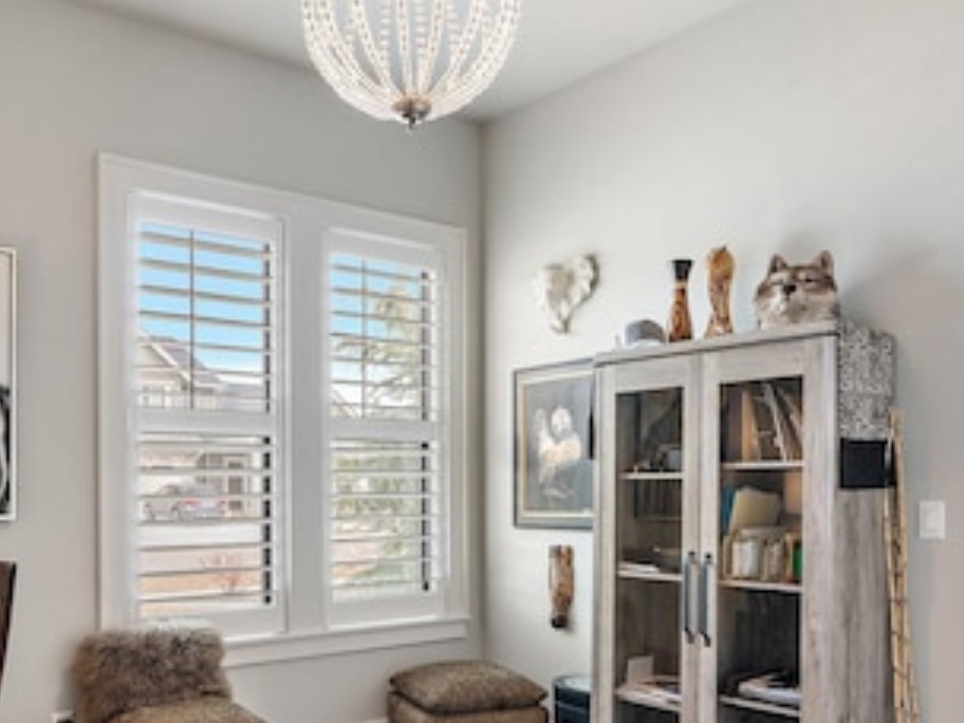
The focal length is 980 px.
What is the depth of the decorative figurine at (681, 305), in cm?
362.5
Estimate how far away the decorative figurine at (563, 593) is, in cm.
438.3
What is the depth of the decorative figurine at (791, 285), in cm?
312.1
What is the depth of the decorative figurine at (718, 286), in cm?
345.1
